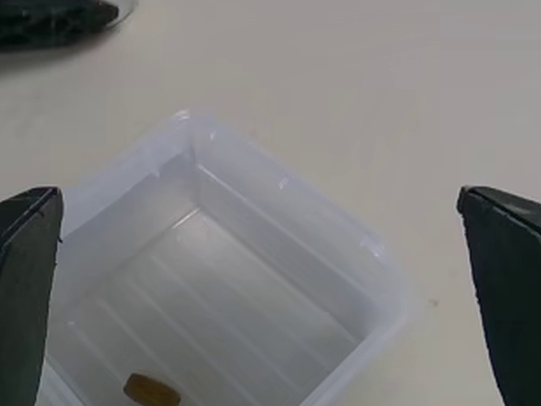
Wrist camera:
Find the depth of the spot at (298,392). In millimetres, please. approximately 271 mm
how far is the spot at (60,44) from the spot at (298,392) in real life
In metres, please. approximately 0.225 m
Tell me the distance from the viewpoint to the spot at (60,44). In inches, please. approximately 14.4 in
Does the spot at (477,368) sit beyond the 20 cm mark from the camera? yep
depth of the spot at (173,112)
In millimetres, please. approximately 347 mm
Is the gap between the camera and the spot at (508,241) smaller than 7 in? yep
